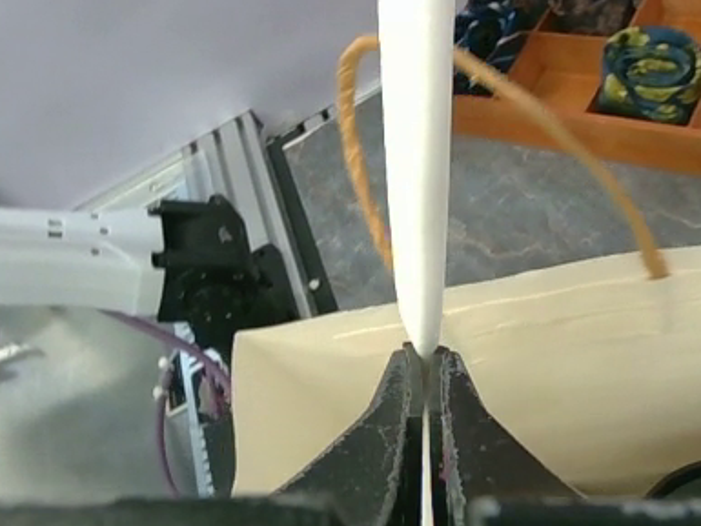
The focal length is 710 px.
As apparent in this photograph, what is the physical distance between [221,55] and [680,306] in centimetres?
64.7

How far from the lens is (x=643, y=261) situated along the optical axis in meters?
0.212

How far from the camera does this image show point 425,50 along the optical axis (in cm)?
10.6

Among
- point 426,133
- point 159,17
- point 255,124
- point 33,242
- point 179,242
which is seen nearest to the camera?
point 426,133

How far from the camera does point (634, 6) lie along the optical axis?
1.944 feet

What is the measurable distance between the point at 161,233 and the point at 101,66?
32.3cm

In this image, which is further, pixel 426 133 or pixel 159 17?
pixel 159 17

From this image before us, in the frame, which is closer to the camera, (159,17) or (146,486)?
(146,486)

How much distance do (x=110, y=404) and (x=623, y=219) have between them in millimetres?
475

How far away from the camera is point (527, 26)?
2.020ft

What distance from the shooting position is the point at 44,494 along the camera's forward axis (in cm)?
64.0

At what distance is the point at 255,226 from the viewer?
712 mm

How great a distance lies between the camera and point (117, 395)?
66.9cm

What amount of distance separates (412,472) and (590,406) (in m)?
0.217

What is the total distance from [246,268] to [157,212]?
2.92 inches

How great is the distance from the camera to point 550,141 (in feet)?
1.950

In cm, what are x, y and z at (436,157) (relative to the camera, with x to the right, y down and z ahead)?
(1.4, -1.7, 11.7)

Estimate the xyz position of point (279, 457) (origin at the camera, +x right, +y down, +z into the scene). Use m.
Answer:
(-0.026, 0.074, 0.273)

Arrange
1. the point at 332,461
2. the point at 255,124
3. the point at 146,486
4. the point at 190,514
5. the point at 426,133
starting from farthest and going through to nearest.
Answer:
the point at 255,124 > the point at 146,486 > the point at 426,133 > the point at 332,461 > the point at 190,514

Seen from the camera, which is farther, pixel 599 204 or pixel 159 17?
pixel 159 17

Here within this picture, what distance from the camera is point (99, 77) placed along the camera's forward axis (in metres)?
0.757

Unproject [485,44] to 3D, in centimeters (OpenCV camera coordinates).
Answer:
(11.8, -19.2, 61.7)

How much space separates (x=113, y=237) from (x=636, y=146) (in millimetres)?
388
